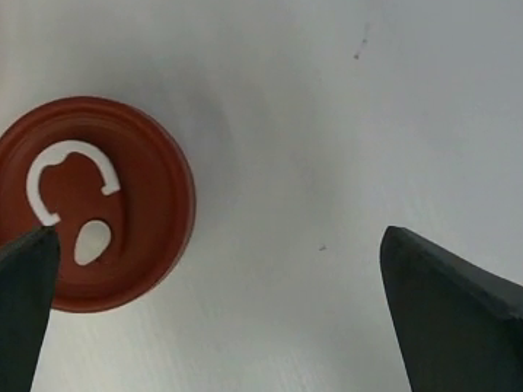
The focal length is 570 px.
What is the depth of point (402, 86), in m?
0.35
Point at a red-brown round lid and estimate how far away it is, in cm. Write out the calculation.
Position in the image: (88, 165)
Edge pixels: (8, 128), (168, 271)
Size in pixels = √((168 - 8)² + (271 - 128)²) = 215 px
Actual size ≈ 11.3 cm
Depth = focal length · actual size / size in pixels = 570 · 11.3 / 215 = 30.0 cm
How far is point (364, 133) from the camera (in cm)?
35.5
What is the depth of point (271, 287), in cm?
35.8
